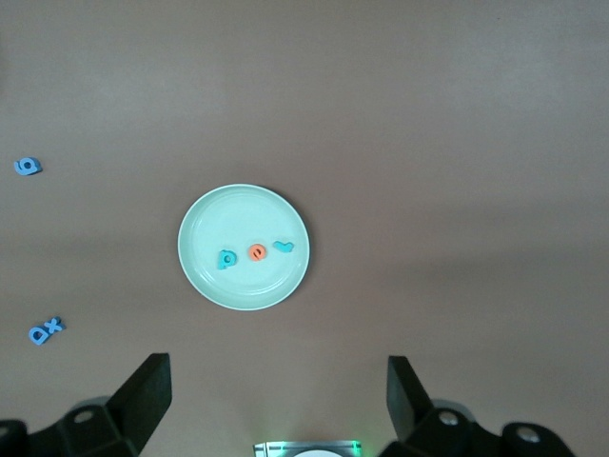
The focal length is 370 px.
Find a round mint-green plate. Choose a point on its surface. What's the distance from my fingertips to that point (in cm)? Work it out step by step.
Where the fingertips would meet: pixel (282, 364), depth ≈ 16.4 cm
Round mint-green plate: pixel (233, 218), depth ≈ 56.1 cm
Ahead = object depth − fingertip depth = 56.1 − 16.4 = 39.7 cm
Right of the fingertips ≈ -10.1 cm
Down from the fingertips ≈ -7.7 cm
Distance = √(ahead² + right² + down²) = √(39.7² + (-10.1)² + (-7.7)²) = 41.7 cm
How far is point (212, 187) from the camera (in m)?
0.555
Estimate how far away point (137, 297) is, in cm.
60.7
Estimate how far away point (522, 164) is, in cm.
52.7
